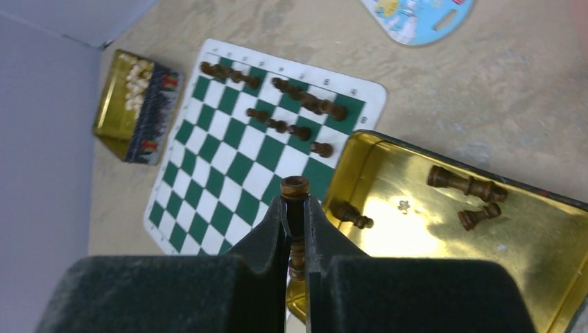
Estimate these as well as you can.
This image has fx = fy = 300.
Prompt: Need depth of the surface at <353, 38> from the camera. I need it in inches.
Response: 12.5 in

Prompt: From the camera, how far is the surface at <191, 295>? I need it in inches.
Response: 1.2 in

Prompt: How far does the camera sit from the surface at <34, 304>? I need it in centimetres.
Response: 59.0 cm

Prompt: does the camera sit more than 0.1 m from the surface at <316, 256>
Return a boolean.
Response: false

